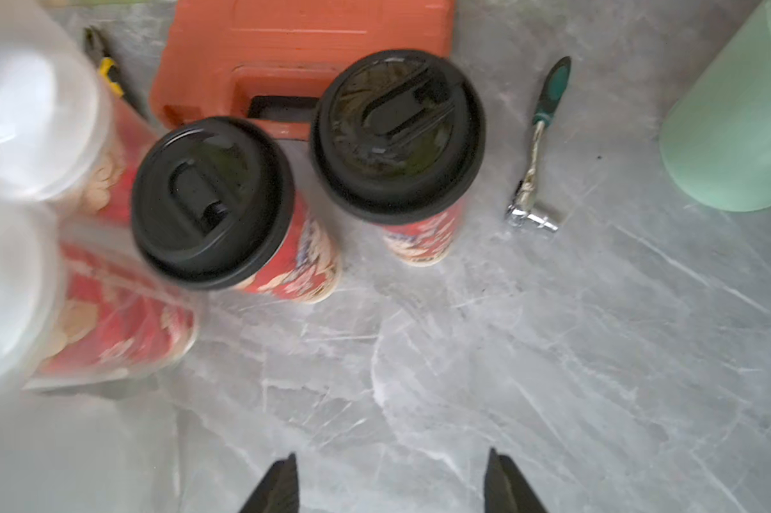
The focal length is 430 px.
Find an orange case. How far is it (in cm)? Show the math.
Location: (290, 4)
Edge pixels: (169, 34), (453, 12)
Size in pixels = sqrt((453 - 169)**2 + (34 - 12)**2) = 285 px
True size ~ 26.5 cm
Distance from the camera = focal length * true size / size in pixels = 430 * 26.5 / 285 = 40.0 cm
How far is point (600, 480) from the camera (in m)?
0.311
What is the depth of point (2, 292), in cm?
21.4
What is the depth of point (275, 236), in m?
0.215
